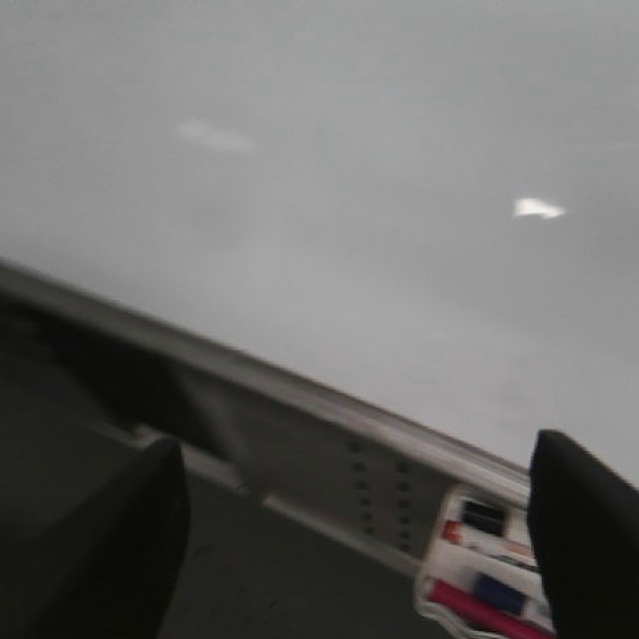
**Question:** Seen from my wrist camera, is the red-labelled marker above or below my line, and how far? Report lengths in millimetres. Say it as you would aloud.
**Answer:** Two hundred fifty-four millimetres down

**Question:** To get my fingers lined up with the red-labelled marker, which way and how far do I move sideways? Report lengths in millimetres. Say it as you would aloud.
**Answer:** Fifty-seven millimetres right

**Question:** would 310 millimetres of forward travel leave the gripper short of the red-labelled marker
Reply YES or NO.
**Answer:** NO

